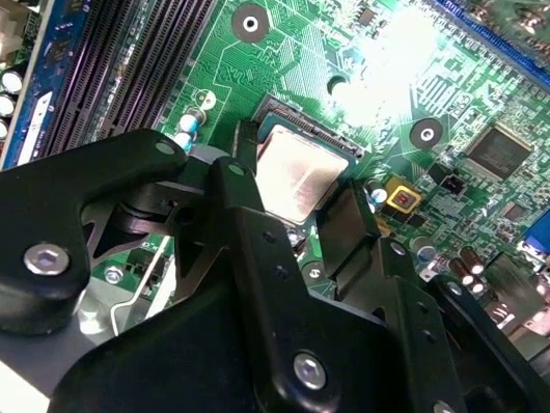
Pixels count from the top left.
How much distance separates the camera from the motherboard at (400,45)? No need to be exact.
0.14 m
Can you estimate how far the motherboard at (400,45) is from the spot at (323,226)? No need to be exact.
0.07 m
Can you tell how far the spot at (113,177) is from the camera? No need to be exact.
0.09 m
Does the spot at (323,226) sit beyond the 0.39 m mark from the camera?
No
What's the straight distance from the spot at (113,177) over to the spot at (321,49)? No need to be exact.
0.08 m
